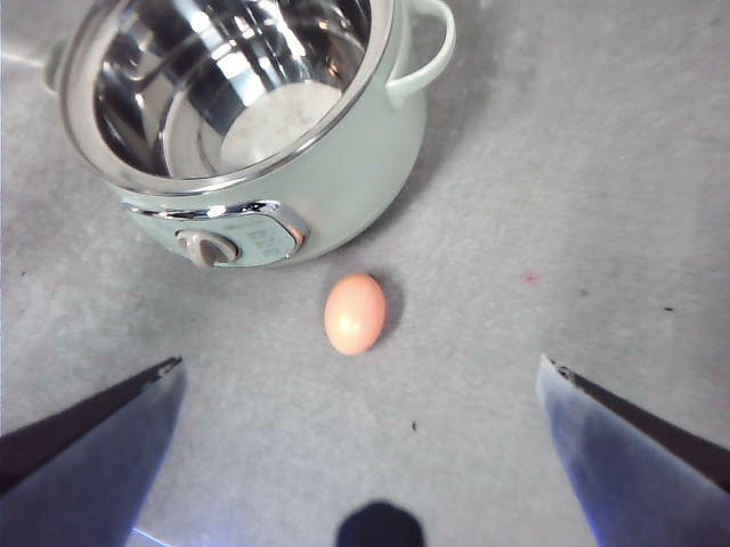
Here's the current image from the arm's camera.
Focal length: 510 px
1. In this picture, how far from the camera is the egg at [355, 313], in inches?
13.8 inches
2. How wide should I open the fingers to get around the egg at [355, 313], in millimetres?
43 millimetres
